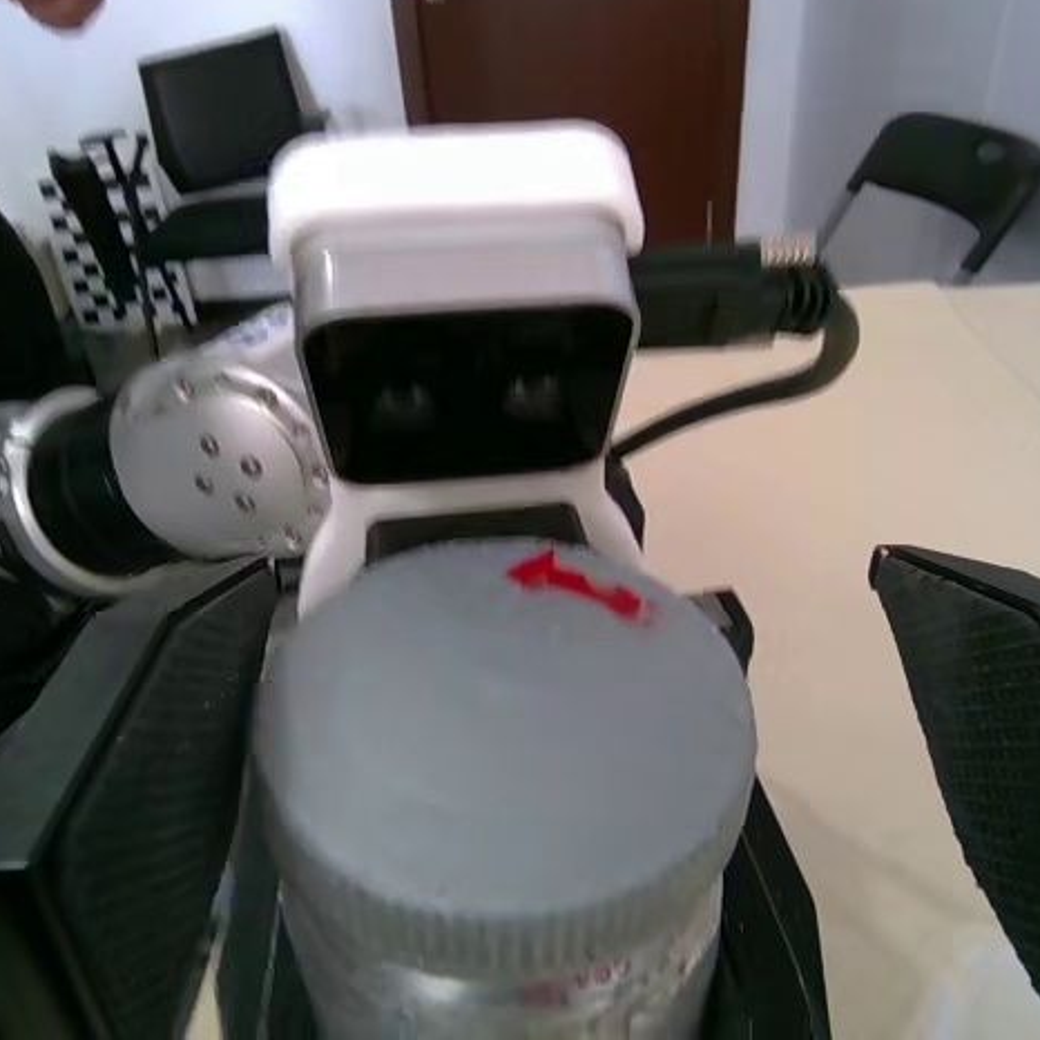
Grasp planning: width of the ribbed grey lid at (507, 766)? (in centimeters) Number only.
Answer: 4.2
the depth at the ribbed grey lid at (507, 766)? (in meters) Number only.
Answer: 0.072
